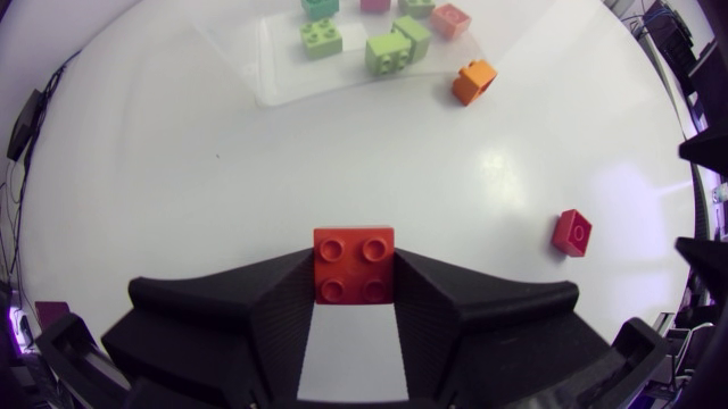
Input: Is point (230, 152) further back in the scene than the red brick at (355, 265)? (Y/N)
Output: Y
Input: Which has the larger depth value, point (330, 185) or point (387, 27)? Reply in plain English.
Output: As for point (330, 185) and point (387, 27), the farther away is point (330, 185).
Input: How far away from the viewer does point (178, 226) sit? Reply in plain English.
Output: Measured from the camera, point (178, 226) is 18.2 centimetres away.
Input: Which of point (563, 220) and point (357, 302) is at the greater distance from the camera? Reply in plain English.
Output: Of point (563, 220) and point (357, 302), the one with the larger depth is point (563, 220).
